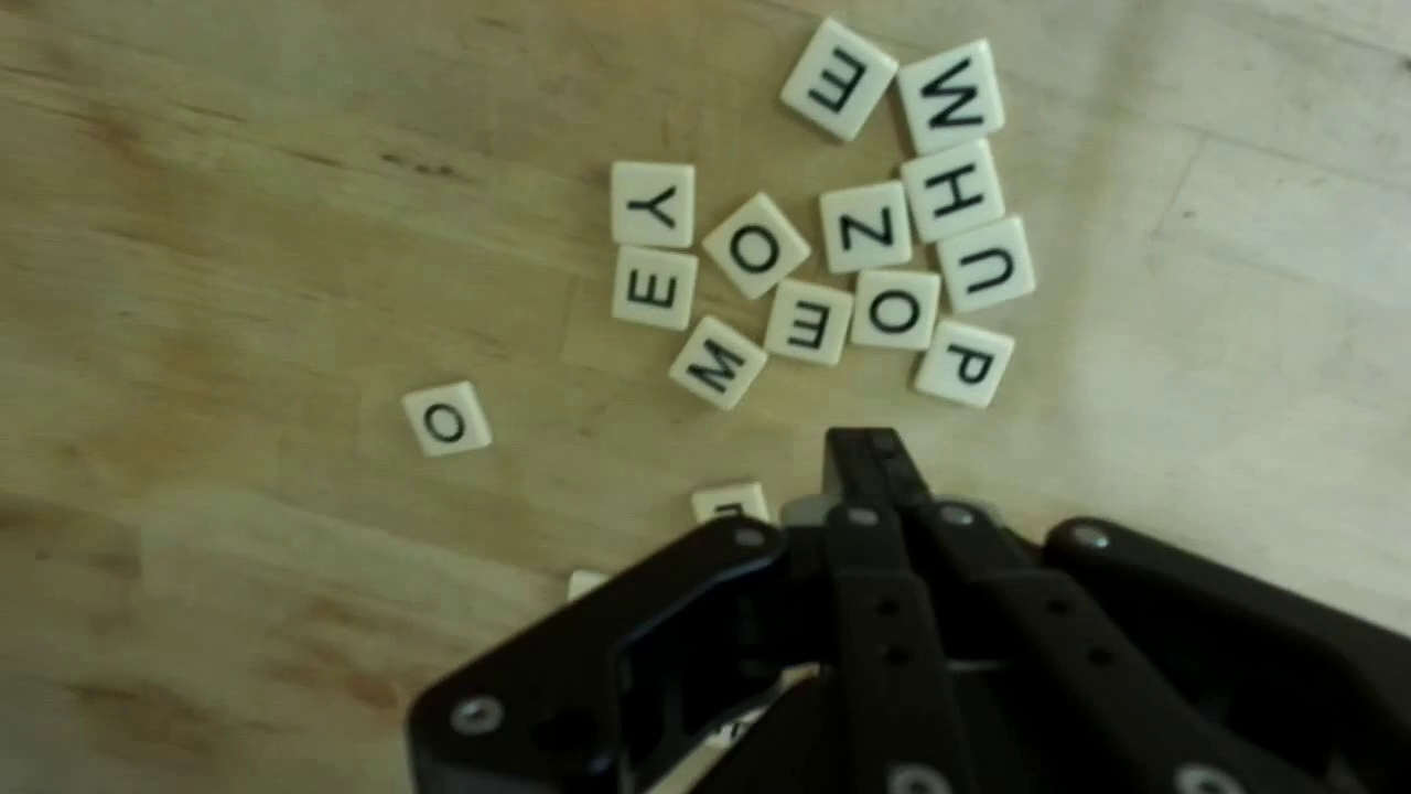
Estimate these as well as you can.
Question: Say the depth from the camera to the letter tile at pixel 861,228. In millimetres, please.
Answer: ~182 mm

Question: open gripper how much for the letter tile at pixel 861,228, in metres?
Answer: ~0.019 m

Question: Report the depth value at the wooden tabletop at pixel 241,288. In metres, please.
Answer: ~0.209 m

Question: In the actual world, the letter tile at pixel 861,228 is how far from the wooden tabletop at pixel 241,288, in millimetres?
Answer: ~158 mm

